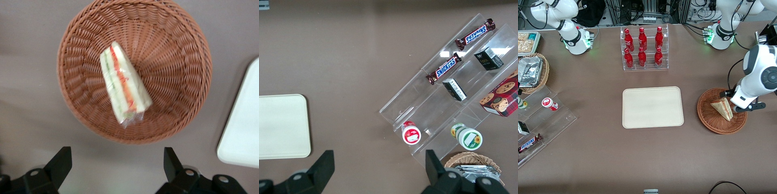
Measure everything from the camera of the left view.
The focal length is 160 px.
Tell me how far into the scene the basket @ column 170, row 48 sits, measured from the camera. Reply in plain English.
I'd say 308 millimetres.
Tell me how far into the scene the sandwich @ column 123, row 86 sits, measured from the camera. Reply in plain English.
I'd say 259 millimetres.
Tell me how far into the scene the spot at column 205, row 166 sits, measured from the camera. Reply in plain English.
I'd say 420 millimetres.
Tell me how far into the scene the spot at column 101, row 30 sits, measured from the camera. Reply in plain English.
I'd say 313 millimetres.
Tell me how far into the scene the spot at column 10, row 38 sits, measured from the camera. Reply in plain English.
I'd say 350 millimetres.
